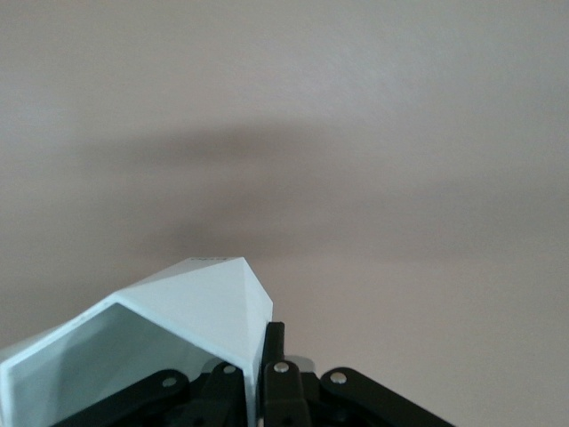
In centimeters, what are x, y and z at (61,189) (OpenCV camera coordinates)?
(-20.8, -2.3, 31.5)

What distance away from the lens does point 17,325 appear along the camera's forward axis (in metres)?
0.359

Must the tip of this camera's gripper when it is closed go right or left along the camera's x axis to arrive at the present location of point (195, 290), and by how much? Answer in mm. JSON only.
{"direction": "left", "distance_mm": 30}

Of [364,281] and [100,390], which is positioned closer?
[100,390]

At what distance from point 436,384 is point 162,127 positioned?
0.383 meters

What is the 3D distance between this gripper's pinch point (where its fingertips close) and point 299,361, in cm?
22.8

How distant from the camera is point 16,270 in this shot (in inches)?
13.40

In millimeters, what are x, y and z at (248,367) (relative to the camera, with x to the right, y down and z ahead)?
(-13, 51, 115)

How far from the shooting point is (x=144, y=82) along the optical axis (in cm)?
28.7

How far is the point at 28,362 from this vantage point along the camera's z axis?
0.125 metres

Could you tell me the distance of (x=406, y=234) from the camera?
322mm

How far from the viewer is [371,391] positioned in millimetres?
102

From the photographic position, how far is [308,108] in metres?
0.291

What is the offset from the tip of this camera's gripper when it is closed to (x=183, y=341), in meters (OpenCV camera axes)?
(-0.042, 0.005, 0.012)

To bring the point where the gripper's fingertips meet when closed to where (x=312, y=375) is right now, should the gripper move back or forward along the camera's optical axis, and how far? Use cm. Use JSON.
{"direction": "back", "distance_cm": 4.3}

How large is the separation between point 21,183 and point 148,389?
0.302 meters

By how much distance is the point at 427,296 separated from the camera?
13.43 inches

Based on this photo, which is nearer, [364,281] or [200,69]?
[200,69]

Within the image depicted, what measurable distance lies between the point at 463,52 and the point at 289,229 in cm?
20.7

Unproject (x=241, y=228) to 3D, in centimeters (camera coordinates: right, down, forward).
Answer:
(-4.3, 1.2, 32.4)

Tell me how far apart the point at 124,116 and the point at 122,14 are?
79 mm

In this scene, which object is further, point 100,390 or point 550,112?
point 550,112

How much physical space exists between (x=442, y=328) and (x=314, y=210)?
184mm

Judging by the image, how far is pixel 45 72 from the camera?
0.285m

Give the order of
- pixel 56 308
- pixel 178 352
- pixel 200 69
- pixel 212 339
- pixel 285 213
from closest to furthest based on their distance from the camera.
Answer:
pixel 212 339
pixel 178 352
pixel 200 69
pixel 285 213
pixel 56 308

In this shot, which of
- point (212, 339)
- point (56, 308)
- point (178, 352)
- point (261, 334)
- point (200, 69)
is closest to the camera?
point (212, 339)

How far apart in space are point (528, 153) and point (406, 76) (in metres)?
0.128
